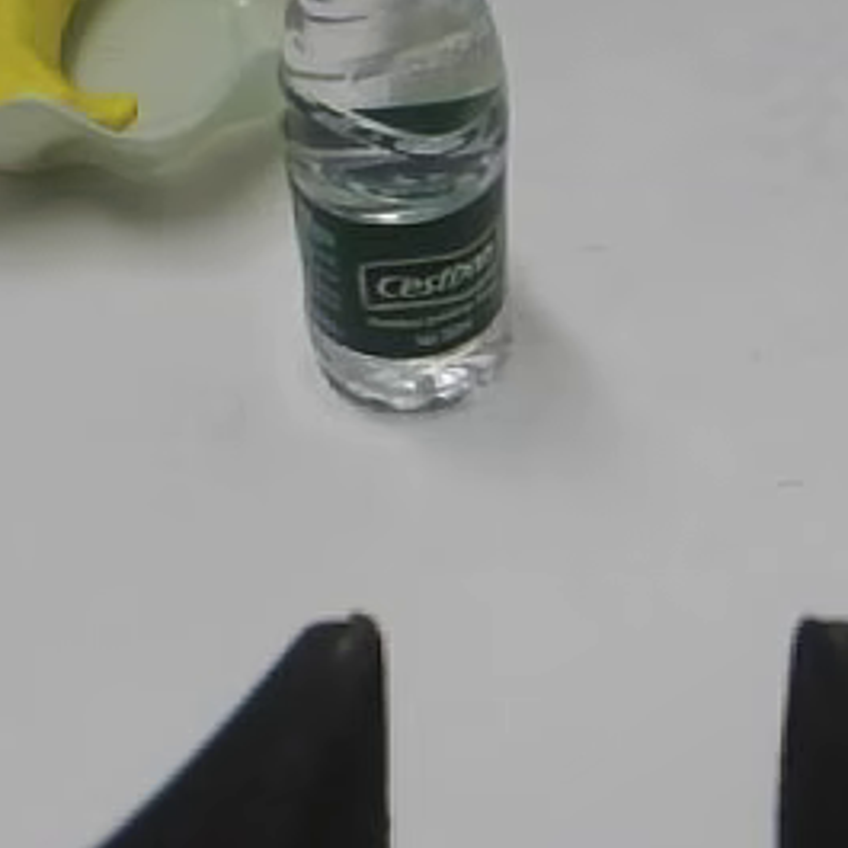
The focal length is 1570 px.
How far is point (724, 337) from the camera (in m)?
0.480
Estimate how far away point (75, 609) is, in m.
0.413
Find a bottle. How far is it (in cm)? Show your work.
Location: (395, 62)
Edges: (287, 110), (504, 100)
Apparent size = √((504 − 287)² + (110 − 100)²) = 217 px
True size ≈ 5.3 cm
Distance from the camera = focal length × true size ÷ apparent size = 1570 × 5.3 ÷ 217 = 38.3 cm
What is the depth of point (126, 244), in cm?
50.6
